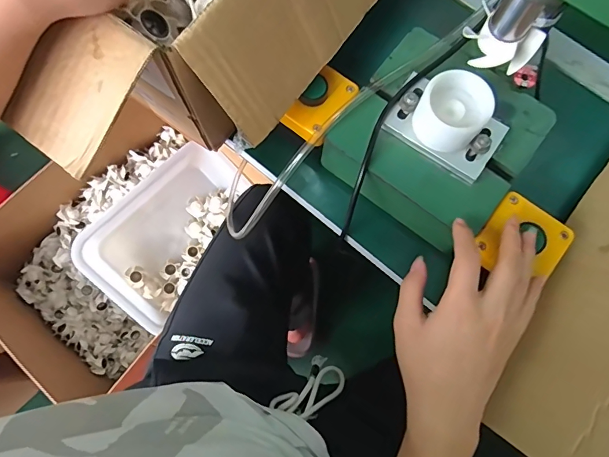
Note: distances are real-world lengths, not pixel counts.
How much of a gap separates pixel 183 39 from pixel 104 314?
31.81 inches

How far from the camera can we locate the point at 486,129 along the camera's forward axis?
371mm

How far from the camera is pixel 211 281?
0.593 metres

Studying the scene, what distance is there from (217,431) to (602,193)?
0.413m

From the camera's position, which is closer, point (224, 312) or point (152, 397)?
point (152, 397)

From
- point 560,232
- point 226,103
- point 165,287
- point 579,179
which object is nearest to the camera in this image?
point 226,103

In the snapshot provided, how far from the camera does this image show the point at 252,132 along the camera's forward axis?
344 millimetres

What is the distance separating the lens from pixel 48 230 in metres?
0.937

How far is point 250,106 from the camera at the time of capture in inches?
13.01

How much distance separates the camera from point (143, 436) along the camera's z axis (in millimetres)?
306

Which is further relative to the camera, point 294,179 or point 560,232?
point 294,179

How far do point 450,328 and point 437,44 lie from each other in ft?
0.833

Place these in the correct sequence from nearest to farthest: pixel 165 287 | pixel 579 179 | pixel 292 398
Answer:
pixel 579 179, pixel 292 398, pixel 165 287

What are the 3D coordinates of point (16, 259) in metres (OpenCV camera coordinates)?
(-0.624, 0.067, 0.913)

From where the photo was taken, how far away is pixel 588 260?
1.204 ft

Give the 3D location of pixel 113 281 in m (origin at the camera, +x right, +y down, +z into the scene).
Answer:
(-0.383, 0.106, 0.844)

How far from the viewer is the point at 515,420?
328 millimetres

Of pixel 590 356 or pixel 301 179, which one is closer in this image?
pixel 590 356

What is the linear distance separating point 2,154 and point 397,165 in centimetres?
126.3

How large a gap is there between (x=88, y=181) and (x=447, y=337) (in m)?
0.864

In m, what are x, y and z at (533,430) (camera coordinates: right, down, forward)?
(0.172, 0.151, 0.316)

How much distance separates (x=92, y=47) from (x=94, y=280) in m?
0.651

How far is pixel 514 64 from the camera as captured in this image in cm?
26.5
